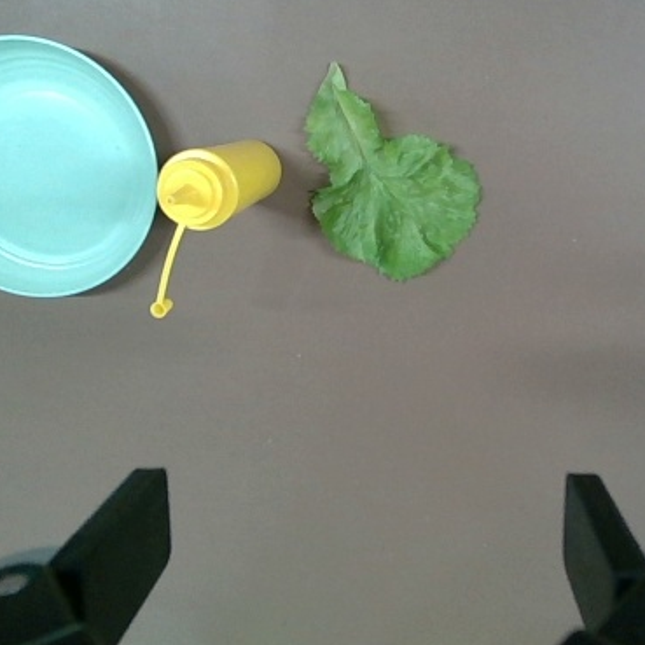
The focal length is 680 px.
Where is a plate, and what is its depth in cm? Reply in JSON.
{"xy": [25, 147], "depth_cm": 52.5}
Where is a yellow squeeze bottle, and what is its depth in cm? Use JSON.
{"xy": [205, 186], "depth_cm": 38.2}
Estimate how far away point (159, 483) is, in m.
0.146
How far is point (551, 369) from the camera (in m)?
0.559
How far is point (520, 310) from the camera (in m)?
0.549
